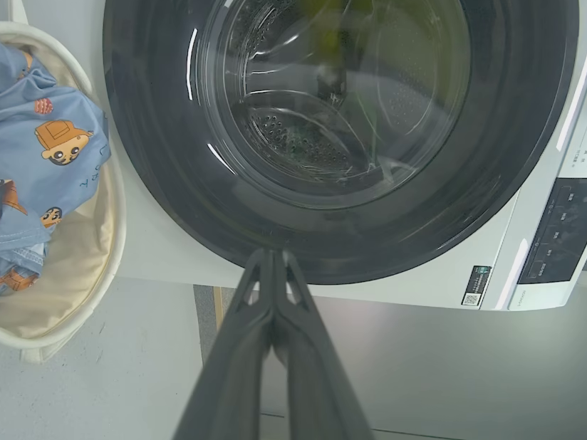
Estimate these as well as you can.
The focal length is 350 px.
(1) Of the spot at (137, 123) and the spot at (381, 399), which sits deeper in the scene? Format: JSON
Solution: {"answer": "spot at (381, 399)"}
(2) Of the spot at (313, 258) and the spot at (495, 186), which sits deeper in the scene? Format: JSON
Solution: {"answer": "spot at (313, 258)"}
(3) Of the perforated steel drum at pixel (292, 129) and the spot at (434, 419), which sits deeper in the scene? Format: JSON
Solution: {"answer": "spot at (434, 419)"}
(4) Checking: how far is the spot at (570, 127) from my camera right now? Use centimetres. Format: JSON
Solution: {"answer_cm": 39.1}
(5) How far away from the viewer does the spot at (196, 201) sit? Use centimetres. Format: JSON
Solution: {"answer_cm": 44.5}
